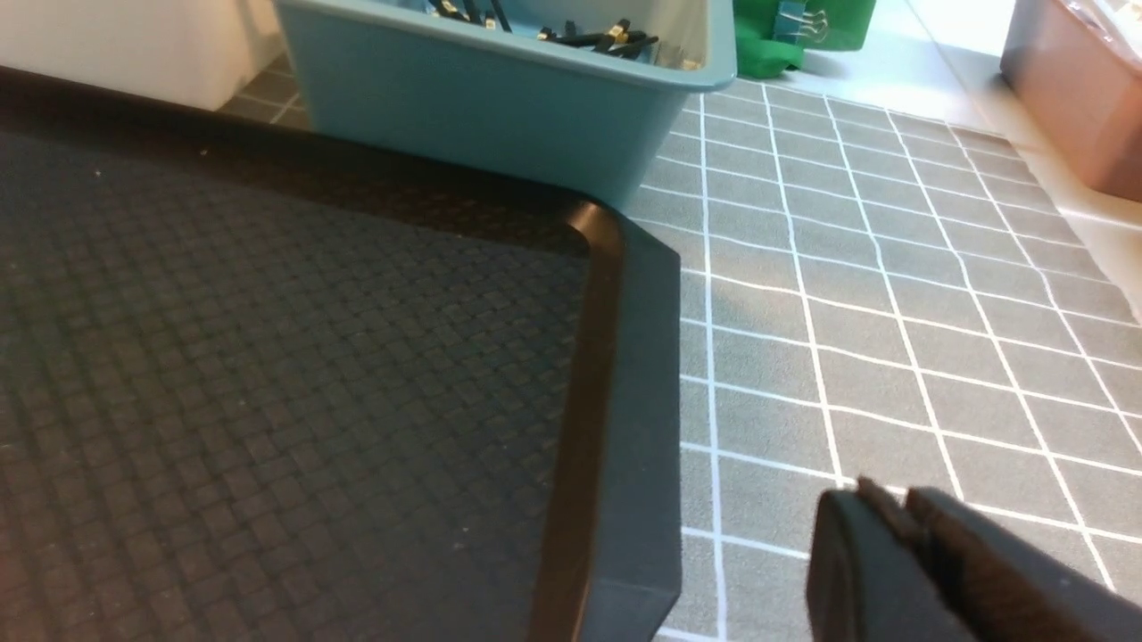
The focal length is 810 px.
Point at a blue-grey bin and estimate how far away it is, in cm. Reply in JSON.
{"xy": [446, 90], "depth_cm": 37.9}
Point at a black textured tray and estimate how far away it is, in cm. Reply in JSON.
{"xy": [339, 335], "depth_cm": 30.7}
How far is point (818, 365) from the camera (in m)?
0.361
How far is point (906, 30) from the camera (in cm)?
88.8
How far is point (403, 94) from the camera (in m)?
0.386
